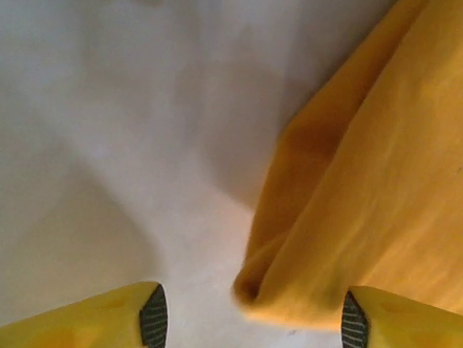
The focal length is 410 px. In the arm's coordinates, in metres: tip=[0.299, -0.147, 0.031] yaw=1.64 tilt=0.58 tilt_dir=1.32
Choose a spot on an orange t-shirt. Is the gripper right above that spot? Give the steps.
Orange t-shirt: pixel (426, 160)
Where the gripper would land: (254, 304)
Gap right in the picture: about 0.062 m
Gap up in the picture: about 0.013 m
Picture right, in the arm's axes = (cos(yaw), sin(yaw)) = (cos(1.64), sin(1.64)) = (-0.069, 0.998)
Picture up, in the arm's axes = (-sin(yaw), cos(yaw)) = (-0.998, -0.069)
Move = gap right * picture right + gap up * picture up = 0.062 * (-0.069, 0.998) + 0.013 * (-0.998, -0.069) = (-0.017, 0.061) m
New position = tip + move = (0.299, -0.147) + (-0.017, 0.061) = (0.282, -0.086) m
Length of the move = sqrt((-0.017)^2 + 0.061^2) = 0.063 m
Lined up (within 0.02 m)? 0.063 >= 0.02, so no
